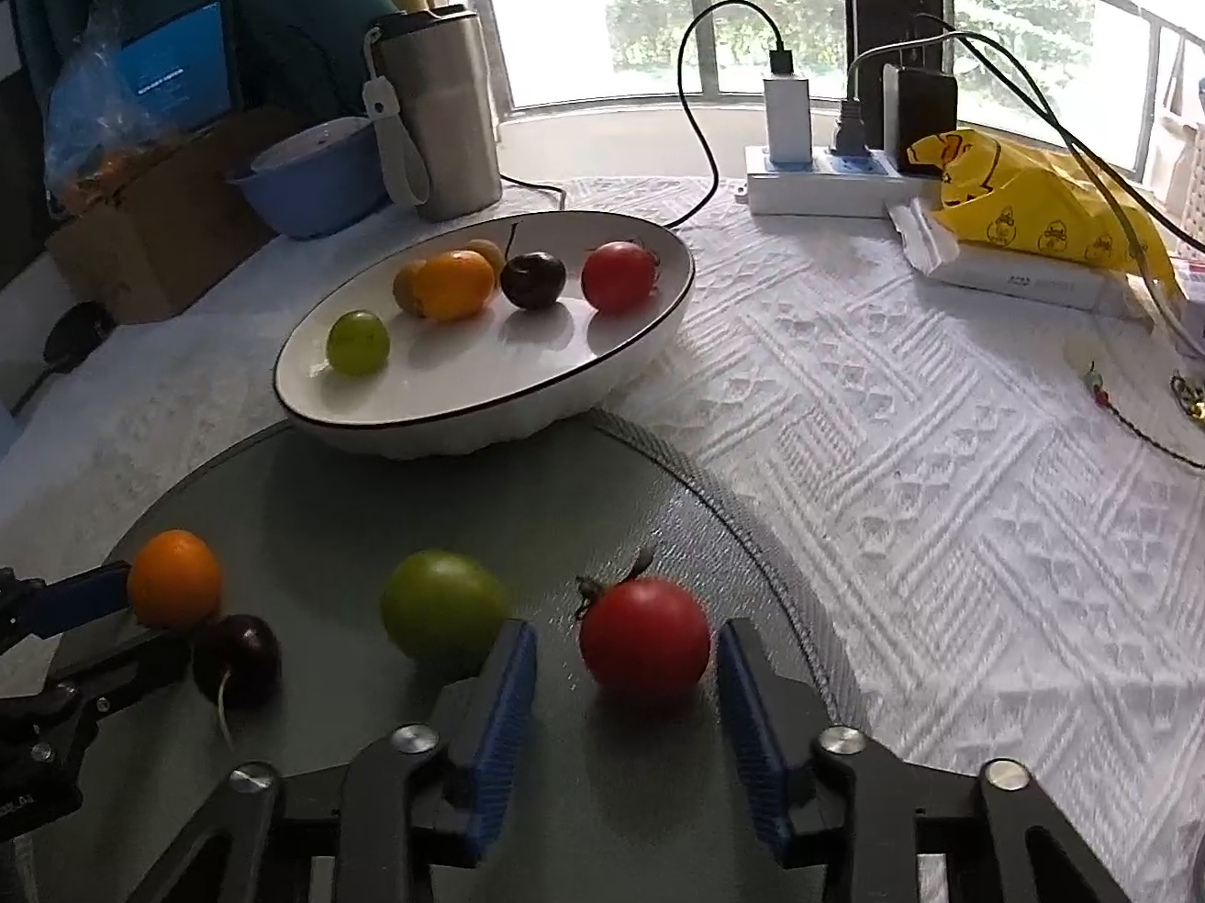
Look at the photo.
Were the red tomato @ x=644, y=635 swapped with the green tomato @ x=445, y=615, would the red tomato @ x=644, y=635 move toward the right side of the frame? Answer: no
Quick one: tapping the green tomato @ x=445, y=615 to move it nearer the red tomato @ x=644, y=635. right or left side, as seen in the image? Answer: left
